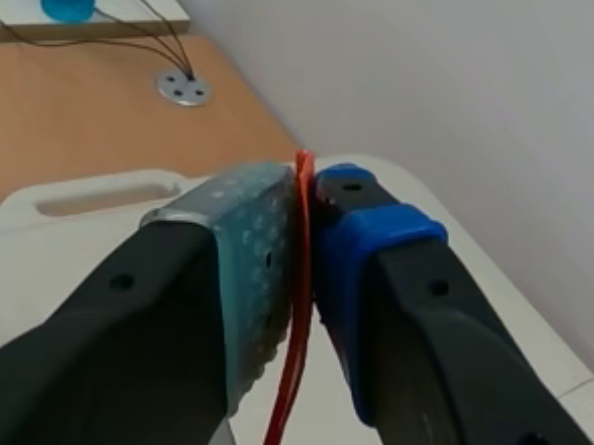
The depth at the surface at (403, 342) is 9 centimeters.
The depth at the surface at (508, 102) is 76 centimeters.
Between the surface at (592, 415) and the surface at (572, 326), the object deeper in the scene is the surface at (572, 326).
